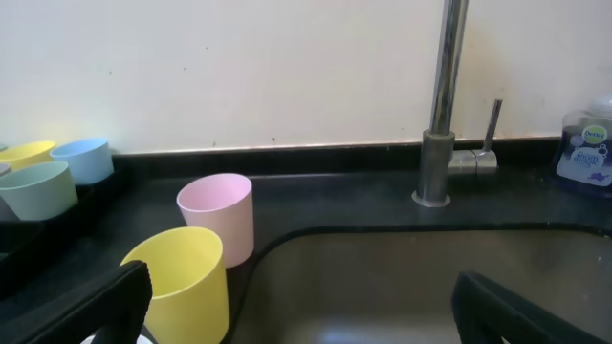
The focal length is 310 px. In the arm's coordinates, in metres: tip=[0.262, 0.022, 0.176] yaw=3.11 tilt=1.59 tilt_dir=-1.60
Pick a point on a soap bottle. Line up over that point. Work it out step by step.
Soap bottle: pixel (584, 143)
Going straight down, the gripper lands: below the picture
Offset right in the picture ≈ 0.328 m
Offset up in the picture ≈ 0.289 m
Picture right, in the arm's axes = (cos(yaw), sin(yaw)) = (cos(3.11), sin(3.11)) = (-1.000, 0.032)
Picture up, in the arm's axes = (-sin(yaw), cos(yaw)) = (-0.032, -1.000)
Move = offset right * picture right + offset up * picture up = 0.328 * (-1.000, 0.032) + 0.289 * (-0.032, -1.000) = (-0.337, -0.279) m
Goal = tip + move = (0.262, 0.022) + (-0.337, -0.279) = (-0.075, -0.257) m
Distance to move = sqrt((-0.337)^2 + (-0.279)^2) = 0.438 m
Lined up before the move (within 0.02 m)? 0.438 >= 0.02, so no
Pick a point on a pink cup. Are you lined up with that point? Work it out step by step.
Pink cup: pixel (217, 215)
Going straight down, the gripper lands: below the picture
Offset right in the picture ≈ -0.090 m
Offset up in the picture ≈ 0.159 m
Picture right, in the arm's axes = (cos(yaw), sin(yaw)) = (cos(3.11), sin(3.11)) = (-1.000, 0.032)
Picture up, in the arm's axes = (-sin(yaw), cos(yaw)) = (-0.032, -1.000)
Move = offset right * picture right + offset up * picture up = -0.090 * (-1.000, 0.032) + 0.159 * (-0.032, -1.000) = (0.085, -0.162) m
Goal = tip + move = (0.262, 0.022) + (0.085, -0.162) = (0.347, -0.140) m
Distance to move = sqrt(0.085^2 + (-0.162)^2) = 0.183 m
Lined up (within 0.02 m)? 0.183 >= 0.02, so no
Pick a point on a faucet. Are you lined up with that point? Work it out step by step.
Faucet: pixel (445, 96)
Going straight down, the gripper lands: below the picture
Offset right in the picture ≈ 0.146 m
Offset up in the picture ≈ 0.273 m
Picture right, in the arm's axes = (cos(yaw), sin(yaw)) = (cos(3.11), sin(3.11)) = (-1.000, 0.032)
Picture up, in the arm's axes = (-sin(yaw), cos(yaw)) = (-0.032, -1.000)
Move = offset right * picture right + offset up * picture up = 0.146 * (-1.000, 0.032) + 0.273 * (-0.032, -1.000) = (-0.155, -0.268) m
Goal = tip + move = (0.262, 0.022) + (-0.155, -0.268) = (0.107, -0.246) m
Distance to move = sqrt((-0.155)^2 + (-0.268)^2) = 0.310 m
Lined up (within 0.02 m)? 0.310 >= 0.02, so no
